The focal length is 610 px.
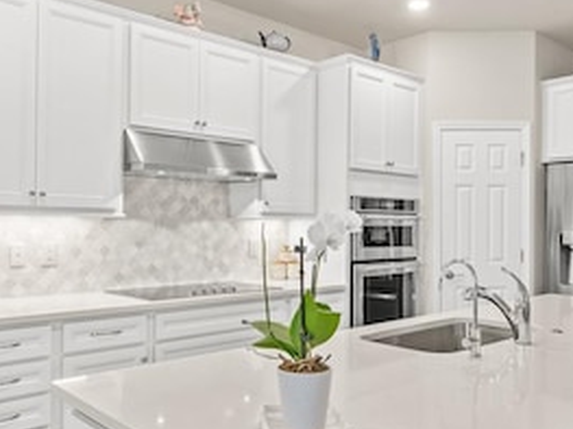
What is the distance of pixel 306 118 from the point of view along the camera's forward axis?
420 centimetres

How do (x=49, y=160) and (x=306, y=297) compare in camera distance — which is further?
(x=49, y=160)

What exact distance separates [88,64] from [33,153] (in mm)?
554

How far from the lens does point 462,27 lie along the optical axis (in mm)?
4654

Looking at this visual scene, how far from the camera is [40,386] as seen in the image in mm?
2723

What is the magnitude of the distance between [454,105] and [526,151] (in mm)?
658

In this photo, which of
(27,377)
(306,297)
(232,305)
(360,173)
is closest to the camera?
(306,297)

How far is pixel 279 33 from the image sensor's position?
14.9 feet

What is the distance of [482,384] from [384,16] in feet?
11.4

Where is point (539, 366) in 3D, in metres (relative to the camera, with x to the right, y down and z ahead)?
(0.75, 0.45, 1.74)

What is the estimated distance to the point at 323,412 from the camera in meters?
1.04

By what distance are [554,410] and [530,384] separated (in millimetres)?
235

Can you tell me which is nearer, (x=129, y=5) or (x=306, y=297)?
(x=306, y=297)

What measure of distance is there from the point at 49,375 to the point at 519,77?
392 cm

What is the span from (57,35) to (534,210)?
3570 millimetres

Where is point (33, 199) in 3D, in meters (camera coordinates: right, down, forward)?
(-1.21, -0.07, 2.98)

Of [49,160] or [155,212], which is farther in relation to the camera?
[155,212]

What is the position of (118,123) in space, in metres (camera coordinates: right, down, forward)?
(-0.88, -0.48, 3.27)

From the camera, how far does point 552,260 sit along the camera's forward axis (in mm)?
4605

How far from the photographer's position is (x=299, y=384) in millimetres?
1021

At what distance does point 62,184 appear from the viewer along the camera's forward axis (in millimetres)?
3074

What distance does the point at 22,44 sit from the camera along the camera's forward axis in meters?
2.95

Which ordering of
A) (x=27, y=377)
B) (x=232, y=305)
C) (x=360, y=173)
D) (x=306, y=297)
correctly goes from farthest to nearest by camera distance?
(x=360, y=173), (x=232, y=305), (x=27, y=377), (x=306, y=297)
